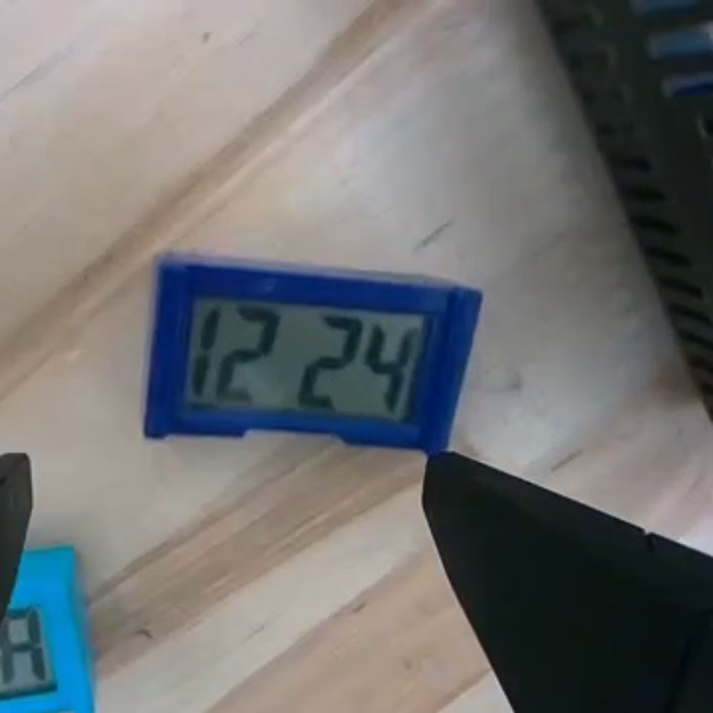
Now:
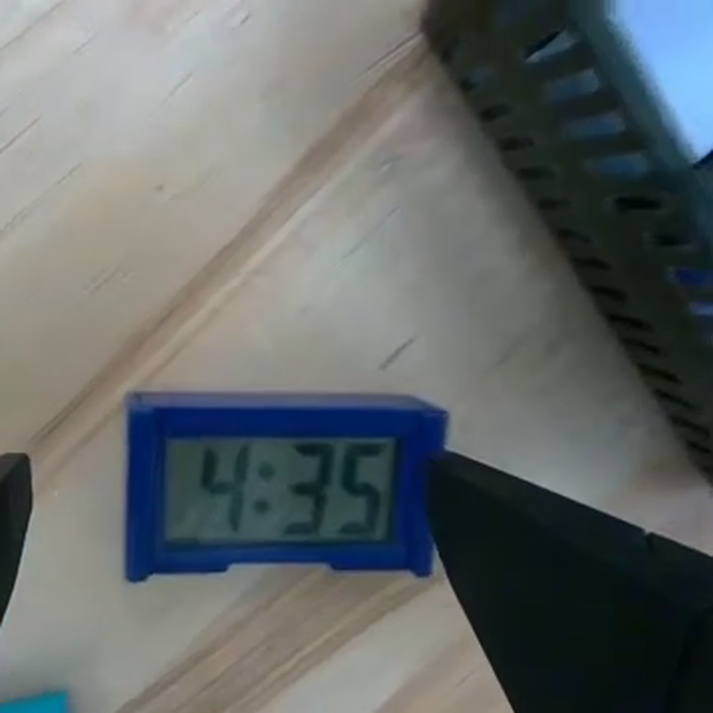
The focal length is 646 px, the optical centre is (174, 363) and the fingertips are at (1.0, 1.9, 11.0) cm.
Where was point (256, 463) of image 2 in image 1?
[283, 332]
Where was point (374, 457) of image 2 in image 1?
[402, 336]
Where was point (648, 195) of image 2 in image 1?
out of view
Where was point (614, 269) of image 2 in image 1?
[656, 167]
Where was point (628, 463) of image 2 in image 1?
[631, 375]
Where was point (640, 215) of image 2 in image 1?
[700, 102]
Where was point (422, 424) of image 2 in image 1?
[454, 304]
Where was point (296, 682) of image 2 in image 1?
[298, 553]
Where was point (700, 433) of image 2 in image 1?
[712, 352]
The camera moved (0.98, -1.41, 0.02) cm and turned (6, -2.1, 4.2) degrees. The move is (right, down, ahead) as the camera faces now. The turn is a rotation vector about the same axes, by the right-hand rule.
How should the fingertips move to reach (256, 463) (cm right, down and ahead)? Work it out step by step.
Same point in image 1: (283, 332)
Lens distortion: small
Without the rotation = (283, 332) rotated by (-6, 2.1, -4.2) degrees = (307, 391)
Disparity in y = 391 - 463 = -72 px
Pixels from centre = 391 - 363 = 28 px
Depth = (focal length × move down - pixels from centre × move ahead) / disparity = (646 × (-1.41) - 28 × 0.02) / (-72) = (-910.86 - 0.56) / (-72) = -911.42 / (-72) = 12.7 cm
Right of the camera = (x - centre x) × depth / focal length = (256 - 174) × 12.7 / 646 = 1.6 cm
Down from the camera = (y - centre y) × depth / focal length = (463 - 363) × 12.7 / 646 = 2.0 cm
Offset = (right, down, depth) - fingertips = (1.6, 2.0, 12.7) - (1.0, 1.9, 11.0) = (0.6, 0.1, 1.7) cm
Would closing now pinch that exact spot? no
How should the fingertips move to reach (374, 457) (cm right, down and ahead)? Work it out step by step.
Same point in image 1: (402, 336)
Lens distortion: small
Without the rotation = (402, 336) rotated by (-6, 2.1, -4.2) degrees = (429, 386)
Disparity in y = 386 - 457 = -71 px
Pixels from centre = 386 - 363 = 23 px
Depth = (focal length × move down - pixels from centre × move ahead) / disparity = (646 × (-1.41) - 23 × 0.02) / (-71) = (-910.86 - 0.46) / (-71) = -911.32 / (-71) = 12.8 cm
Right of the camera = (x - centre x) × depth / focal length = (374 - 174) × 12.8 / 646 = 4.0 cm
Down from the camera = (y - centre y) × depth / focal length = (457 - 363) × 12.8 / 646 = 1.9 cm
Offset = (right, down, depth) - fingertips = (4.0, 1.9, 12.8) - (1.0, 1.9, 11.0) = (3.0, 0.0, 1.8) cm
Would closing now pinch that exact spot? no
